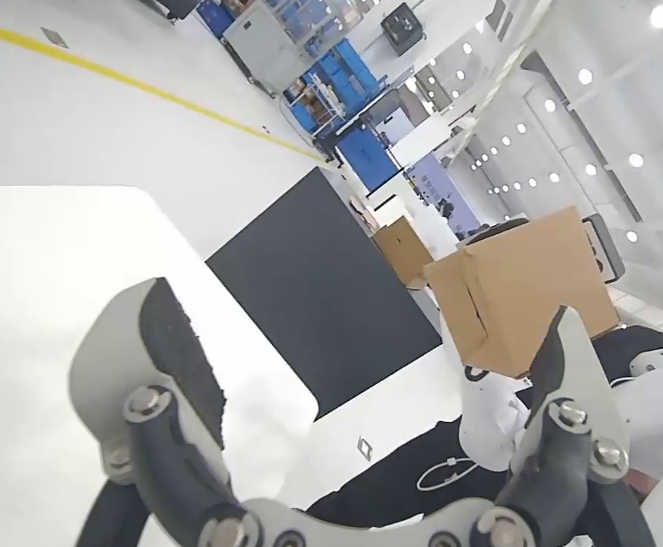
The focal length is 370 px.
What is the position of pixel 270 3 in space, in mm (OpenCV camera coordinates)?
(-847, -3706, 5175)

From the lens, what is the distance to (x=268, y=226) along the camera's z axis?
4.216 ft

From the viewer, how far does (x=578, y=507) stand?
62 mm

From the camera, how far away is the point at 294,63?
532.6 cm

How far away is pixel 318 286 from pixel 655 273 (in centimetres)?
664.9

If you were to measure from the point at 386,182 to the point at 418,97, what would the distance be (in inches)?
74.55

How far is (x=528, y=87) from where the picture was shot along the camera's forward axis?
6174 millimetres

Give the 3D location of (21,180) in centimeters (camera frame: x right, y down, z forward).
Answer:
(-112.3, -33.8, 140.1)

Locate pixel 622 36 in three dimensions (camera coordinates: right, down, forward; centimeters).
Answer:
(368.9, -305.4, 423.4)

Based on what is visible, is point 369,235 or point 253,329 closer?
point 253,329

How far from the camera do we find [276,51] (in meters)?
5.166

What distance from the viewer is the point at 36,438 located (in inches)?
14.90

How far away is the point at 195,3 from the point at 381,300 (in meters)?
4.204

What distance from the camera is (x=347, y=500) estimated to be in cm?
107.5

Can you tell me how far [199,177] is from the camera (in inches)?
97.94

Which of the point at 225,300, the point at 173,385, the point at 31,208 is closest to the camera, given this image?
the point at 173,385

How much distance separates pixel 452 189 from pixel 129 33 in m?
5.100

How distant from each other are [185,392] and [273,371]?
2.289ft

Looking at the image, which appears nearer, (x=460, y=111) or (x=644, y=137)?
(x=644, y=137)

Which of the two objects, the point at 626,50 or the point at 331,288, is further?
the point at 626,50

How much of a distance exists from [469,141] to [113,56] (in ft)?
19.486

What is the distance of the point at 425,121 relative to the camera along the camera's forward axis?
6.504 m

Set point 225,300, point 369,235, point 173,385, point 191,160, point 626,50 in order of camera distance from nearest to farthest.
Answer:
1. point 173,385
2. point 225,300
3. point 369,235
4. point 191,160
5. point 626,50
